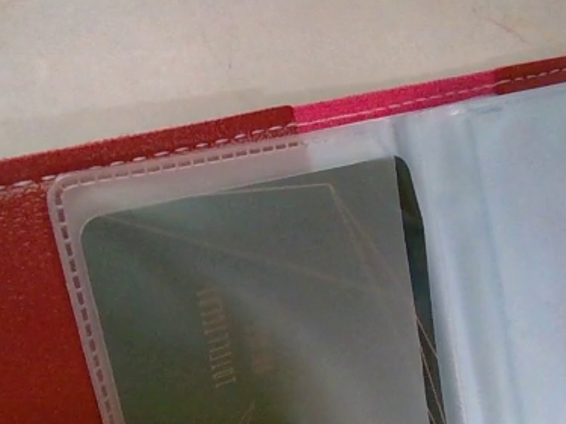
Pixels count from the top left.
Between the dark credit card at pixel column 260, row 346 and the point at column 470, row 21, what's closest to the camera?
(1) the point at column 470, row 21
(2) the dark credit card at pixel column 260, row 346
2
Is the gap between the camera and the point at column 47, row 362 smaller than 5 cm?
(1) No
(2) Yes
1
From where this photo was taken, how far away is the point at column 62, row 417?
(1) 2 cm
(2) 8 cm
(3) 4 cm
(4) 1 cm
2
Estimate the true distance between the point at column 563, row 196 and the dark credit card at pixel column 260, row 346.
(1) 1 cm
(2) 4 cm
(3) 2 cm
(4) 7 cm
4
